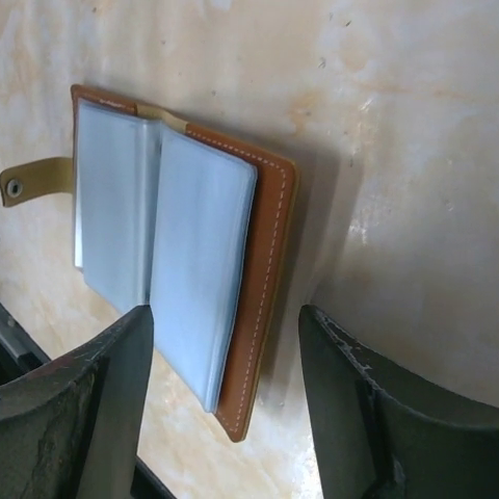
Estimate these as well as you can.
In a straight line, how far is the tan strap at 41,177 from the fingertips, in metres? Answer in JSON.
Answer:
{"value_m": 0.150}
